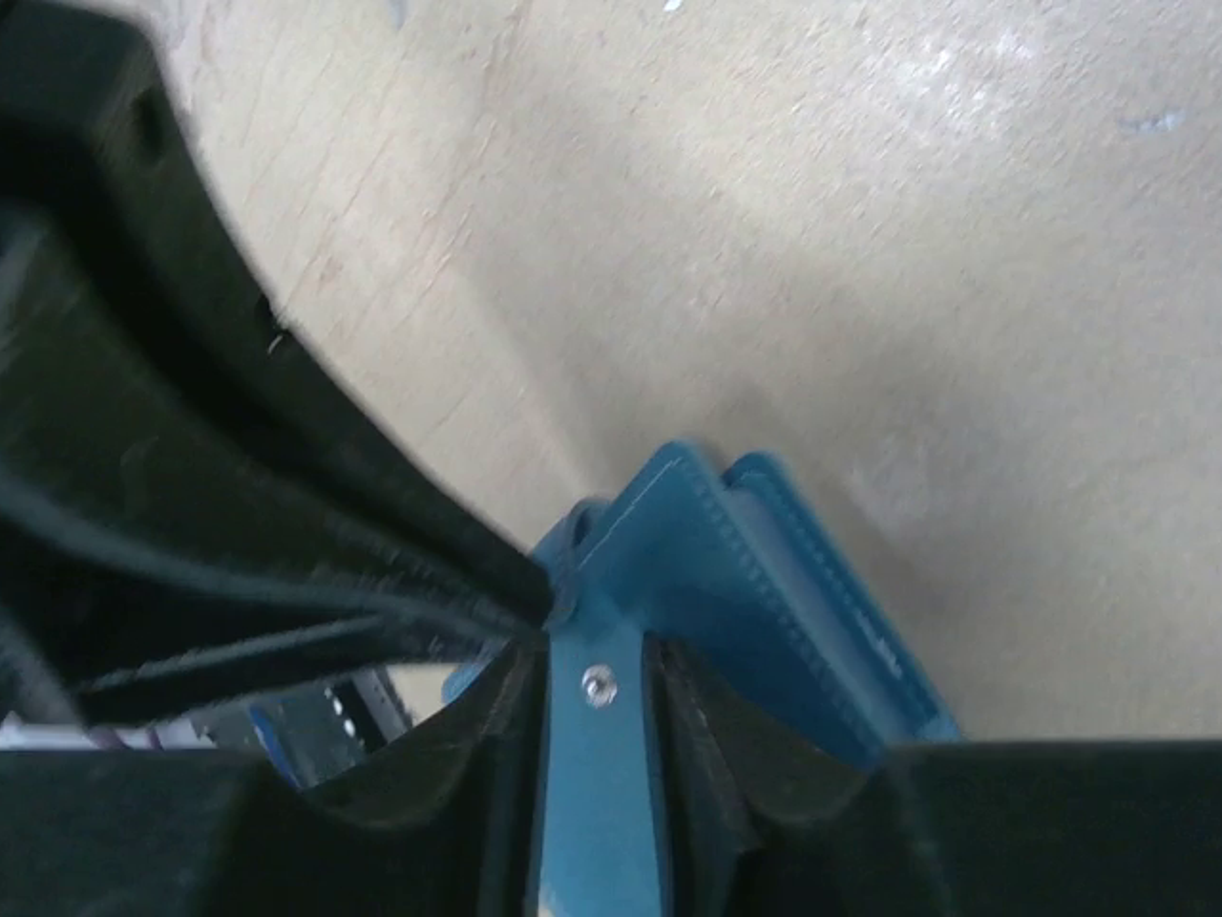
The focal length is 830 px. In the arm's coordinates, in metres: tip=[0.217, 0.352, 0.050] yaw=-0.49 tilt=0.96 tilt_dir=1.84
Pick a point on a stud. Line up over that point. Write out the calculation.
Stud: pixel (600, 684)
Spot straight below the gripper: (725, 626)
Offset right in the image ≈ -0.014 m
Offset up in the image ≈ -0.010 m
Image right, in the arm's axes = (cos(yaw), sin(yaw)) = (cos(-0.49), sin(-0.49)) = (0.882, -0.471)
Image up, in the arm's axes = (-sin(yaw), cos(yaw)) = (0.471, 0.882)
Move = offset right · image right + offset up · image up = -0.014 · (0.882, -0.471) + (-0.010) · (0.471, 0.882) = (-0.017, -0.002) m
New position = tip + move = (0.217, 0.352) + (-0.017, -0.002) = (0.200, 0.350) m
Length of the move = √((-0.017)² + (-0.002)²) = 0.017 m
Lined up before moving (within 0.02 m)? 0.017 < 0.02, so yes
